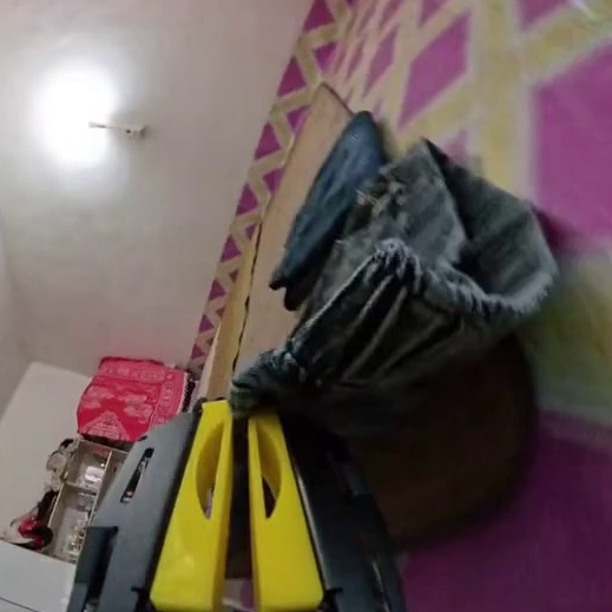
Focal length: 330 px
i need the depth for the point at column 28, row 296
2564 mm
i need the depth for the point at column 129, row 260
2488 mm
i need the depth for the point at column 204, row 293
2744 mm
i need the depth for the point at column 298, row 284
675 mm
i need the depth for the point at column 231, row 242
2444 mm
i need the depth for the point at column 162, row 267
2564 mm
